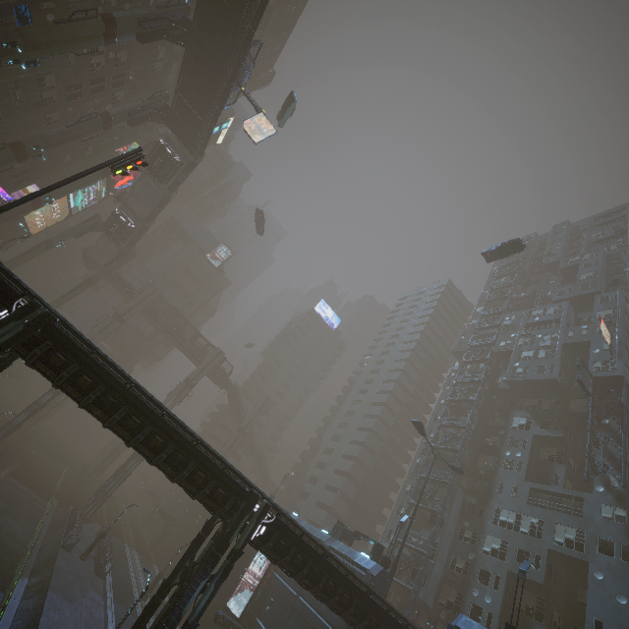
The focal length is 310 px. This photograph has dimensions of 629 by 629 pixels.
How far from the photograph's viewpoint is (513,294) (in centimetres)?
5778

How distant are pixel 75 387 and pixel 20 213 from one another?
35993 millimetres

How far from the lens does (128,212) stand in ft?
162

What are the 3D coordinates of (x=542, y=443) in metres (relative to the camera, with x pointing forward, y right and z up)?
(37.91, 27.42, -15.58)

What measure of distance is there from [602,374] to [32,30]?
5900cm

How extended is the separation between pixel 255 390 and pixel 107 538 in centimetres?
4471

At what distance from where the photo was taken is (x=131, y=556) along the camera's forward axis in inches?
1582

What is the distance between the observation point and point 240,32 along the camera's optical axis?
2756 cm

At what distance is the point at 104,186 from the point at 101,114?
2735cm

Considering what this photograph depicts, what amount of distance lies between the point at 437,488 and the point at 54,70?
204ft

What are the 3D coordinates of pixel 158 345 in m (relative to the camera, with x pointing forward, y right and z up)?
(71.81, -35.57, -7.07)

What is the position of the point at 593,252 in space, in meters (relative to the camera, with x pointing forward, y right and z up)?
(53.03, 46.98, 10.52)

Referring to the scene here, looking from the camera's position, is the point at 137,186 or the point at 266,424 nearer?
the point at 137,186

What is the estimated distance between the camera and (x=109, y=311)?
65688mm

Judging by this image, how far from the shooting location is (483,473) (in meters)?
38.3

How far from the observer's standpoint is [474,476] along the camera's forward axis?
128 ft

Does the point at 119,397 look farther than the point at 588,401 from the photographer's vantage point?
No

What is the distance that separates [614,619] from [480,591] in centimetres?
996

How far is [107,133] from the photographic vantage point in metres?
45.5

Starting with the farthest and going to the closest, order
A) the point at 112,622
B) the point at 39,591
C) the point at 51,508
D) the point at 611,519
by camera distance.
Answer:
the point at 51,508 > the point at 611,519 > the point at 112,622 > the point at 39,591

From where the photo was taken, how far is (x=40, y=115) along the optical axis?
3544 cm

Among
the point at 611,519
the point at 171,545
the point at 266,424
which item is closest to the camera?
the point at 611,519

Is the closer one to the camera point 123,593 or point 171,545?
point 123,593
